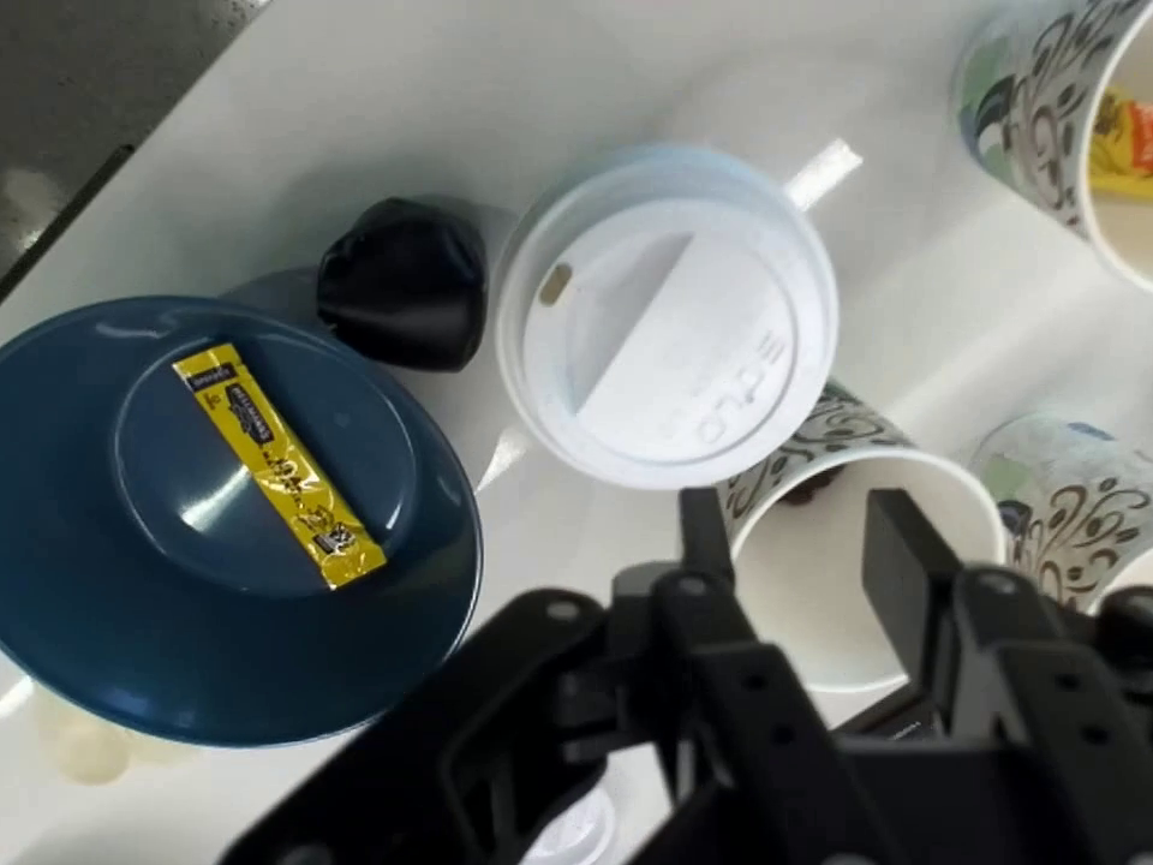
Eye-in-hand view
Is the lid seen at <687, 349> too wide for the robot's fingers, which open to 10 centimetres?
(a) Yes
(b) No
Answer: b
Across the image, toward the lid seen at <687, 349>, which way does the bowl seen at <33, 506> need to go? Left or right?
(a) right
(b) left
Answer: a
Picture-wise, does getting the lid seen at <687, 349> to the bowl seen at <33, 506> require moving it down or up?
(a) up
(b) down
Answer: b
